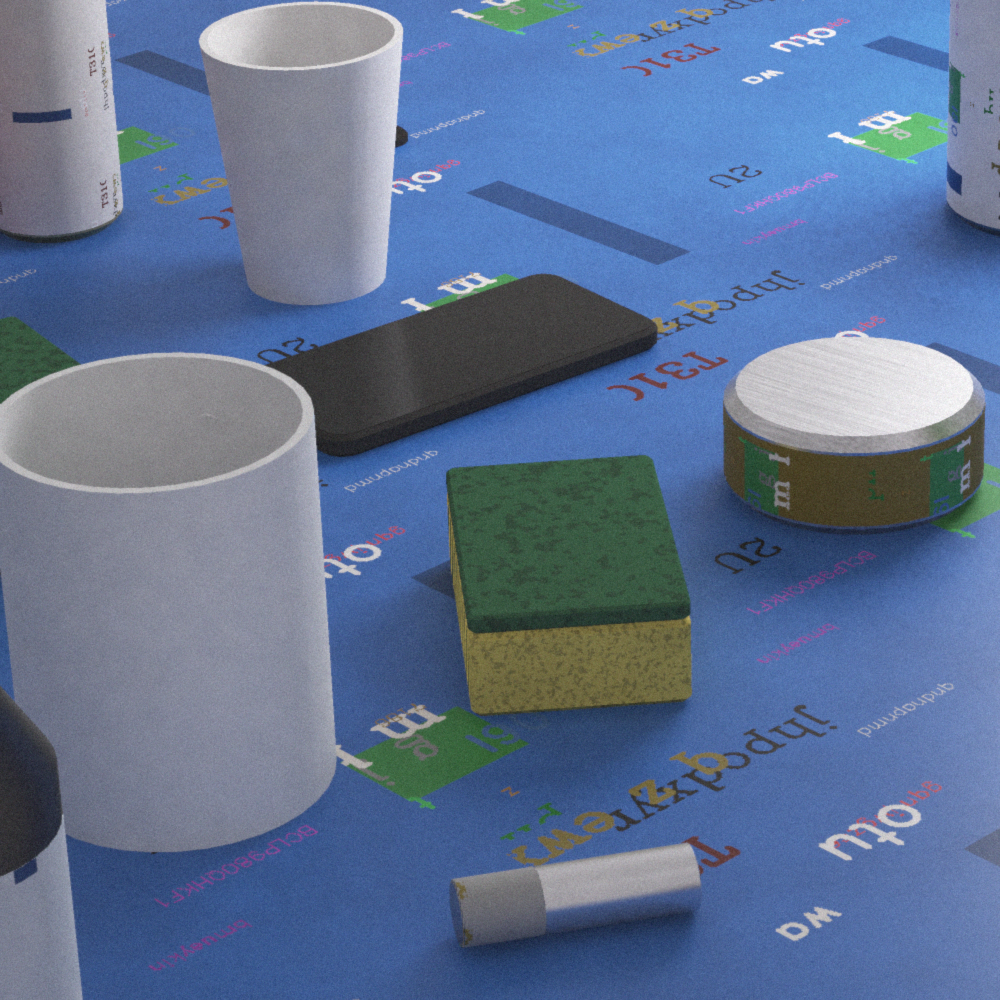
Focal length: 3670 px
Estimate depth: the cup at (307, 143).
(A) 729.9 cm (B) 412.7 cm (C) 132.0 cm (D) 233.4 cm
C
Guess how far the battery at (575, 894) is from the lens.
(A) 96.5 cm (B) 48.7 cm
A
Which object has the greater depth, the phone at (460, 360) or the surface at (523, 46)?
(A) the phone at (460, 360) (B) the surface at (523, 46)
B
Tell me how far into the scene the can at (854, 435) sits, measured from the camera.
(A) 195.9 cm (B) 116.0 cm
B
